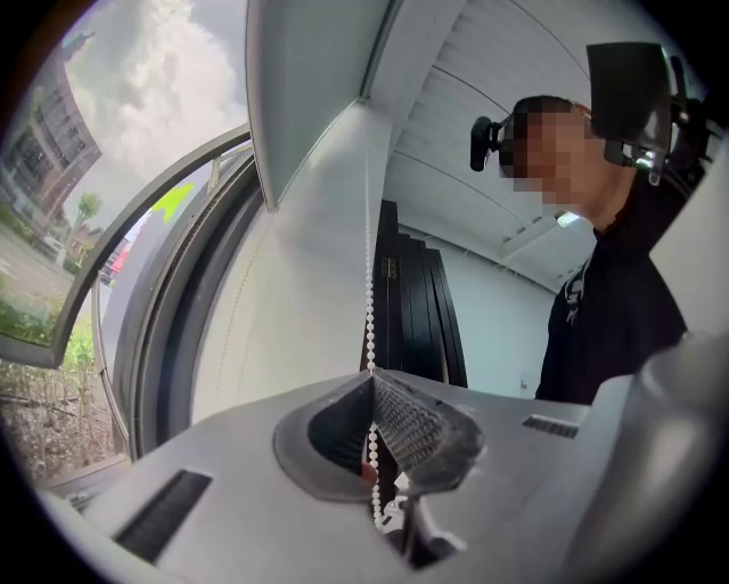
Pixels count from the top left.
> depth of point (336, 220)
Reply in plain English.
33cm from the camera.
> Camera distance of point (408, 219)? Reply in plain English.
About 175cm from the camera.
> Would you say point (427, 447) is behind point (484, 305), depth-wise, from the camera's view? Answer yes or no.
no
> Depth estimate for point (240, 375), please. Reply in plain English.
The camera is 20cm from point (240, 375).
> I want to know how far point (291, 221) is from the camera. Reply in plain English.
Somewhere near 30cm.
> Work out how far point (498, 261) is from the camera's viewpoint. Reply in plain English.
Maybe 200cm.
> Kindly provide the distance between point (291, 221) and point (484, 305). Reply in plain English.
roughly 220cm
